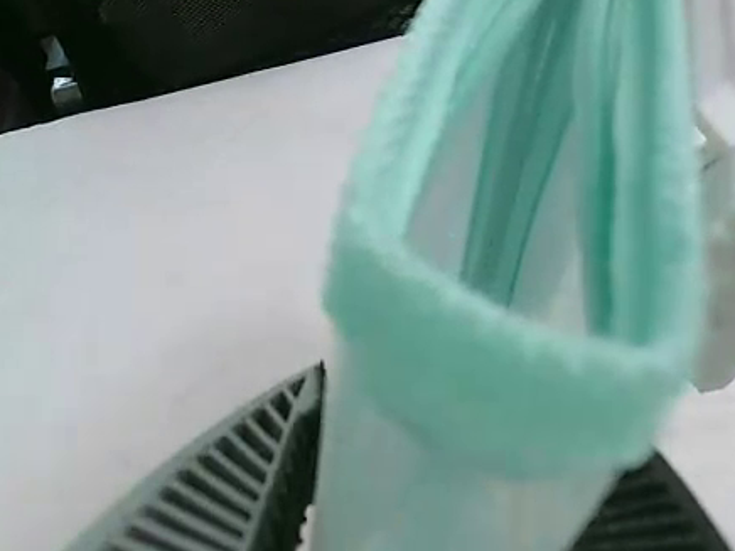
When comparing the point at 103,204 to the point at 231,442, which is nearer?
the point at 231,442

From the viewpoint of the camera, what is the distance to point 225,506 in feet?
0.315

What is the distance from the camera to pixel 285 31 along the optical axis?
0.695 metres

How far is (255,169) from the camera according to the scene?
0.423m

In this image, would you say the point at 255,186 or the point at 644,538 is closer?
the point at 644,538

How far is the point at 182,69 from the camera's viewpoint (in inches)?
28.13

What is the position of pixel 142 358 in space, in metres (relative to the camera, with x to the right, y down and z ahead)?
(-0.100, 0.037, 0.343)

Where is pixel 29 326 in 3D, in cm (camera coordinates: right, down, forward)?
(-16.3, 2.4, 37.3)

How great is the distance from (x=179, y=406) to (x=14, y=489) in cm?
7.0

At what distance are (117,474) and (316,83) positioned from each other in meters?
0.265

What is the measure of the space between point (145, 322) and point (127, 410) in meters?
0.048

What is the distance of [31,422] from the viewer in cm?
33.1

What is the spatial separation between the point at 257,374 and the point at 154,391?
45mm

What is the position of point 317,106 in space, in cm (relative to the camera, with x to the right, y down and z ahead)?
(-3.0, -10.1, 45.1)

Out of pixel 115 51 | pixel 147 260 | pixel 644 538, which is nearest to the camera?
pixel 644 538

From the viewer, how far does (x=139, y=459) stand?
307 millimetres

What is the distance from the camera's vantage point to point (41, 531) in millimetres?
294

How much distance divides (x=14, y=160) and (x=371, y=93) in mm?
229

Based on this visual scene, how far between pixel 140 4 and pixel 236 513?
64.9 cm

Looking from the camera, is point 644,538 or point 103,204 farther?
point 103,204

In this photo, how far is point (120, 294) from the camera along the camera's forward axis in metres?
0.376

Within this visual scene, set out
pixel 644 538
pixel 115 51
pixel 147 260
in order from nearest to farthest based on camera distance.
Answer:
pixel 644 538 < pixel 147 260 < pixel 115 51

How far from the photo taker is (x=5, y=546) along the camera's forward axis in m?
0.293
